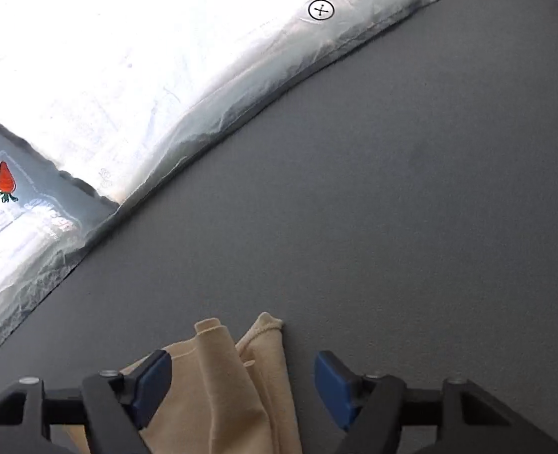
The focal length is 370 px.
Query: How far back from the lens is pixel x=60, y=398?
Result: That's 0.076 m.
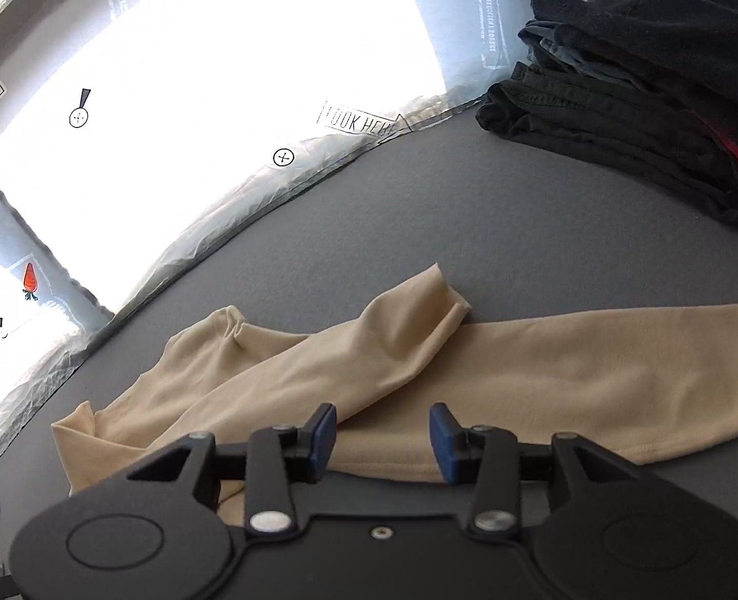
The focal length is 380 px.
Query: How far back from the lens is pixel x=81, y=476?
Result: That's 0.245 m.
